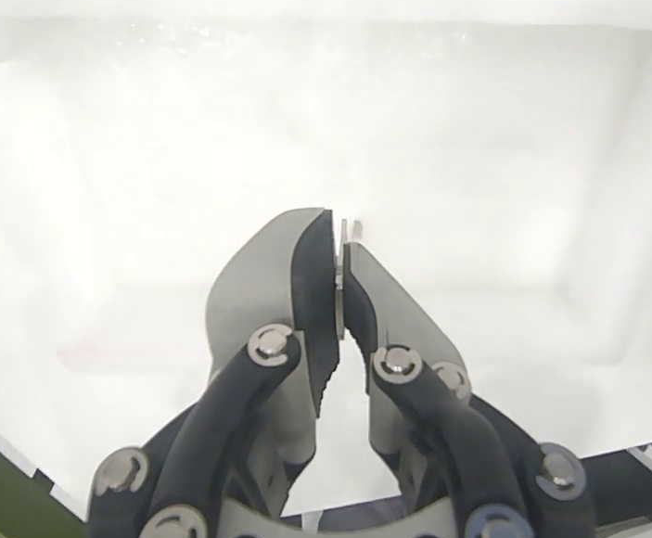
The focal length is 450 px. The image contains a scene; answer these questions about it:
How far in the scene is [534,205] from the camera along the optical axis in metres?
0.196

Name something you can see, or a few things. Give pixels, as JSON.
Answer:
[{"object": "thin flat metal key", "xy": [341, 281]}]

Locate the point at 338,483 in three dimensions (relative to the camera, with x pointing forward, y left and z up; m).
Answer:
(0.338, -0.009, -0.159)

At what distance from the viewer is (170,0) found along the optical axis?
14.8cm

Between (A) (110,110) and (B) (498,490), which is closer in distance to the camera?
(B) (498,490)

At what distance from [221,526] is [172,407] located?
0.231 meters

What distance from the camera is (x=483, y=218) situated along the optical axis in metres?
0.196

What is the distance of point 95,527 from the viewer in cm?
6.8

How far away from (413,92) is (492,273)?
9.8cm

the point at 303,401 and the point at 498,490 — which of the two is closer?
the point at 498,490

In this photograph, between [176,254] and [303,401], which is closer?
[303,401]

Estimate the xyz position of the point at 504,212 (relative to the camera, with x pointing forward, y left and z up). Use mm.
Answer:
(196, -80, 25)

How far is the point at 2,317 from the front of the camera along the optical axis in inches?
8.94

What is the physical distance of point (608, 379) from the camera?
0.280 meters

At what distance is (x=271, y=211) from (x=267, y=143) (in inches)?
1.18

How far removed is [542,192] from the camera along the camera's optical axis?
19.2 cm

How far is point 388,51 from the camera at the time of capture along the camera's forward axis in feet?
0.510

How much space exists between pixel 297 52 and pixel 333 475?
0.945 ft
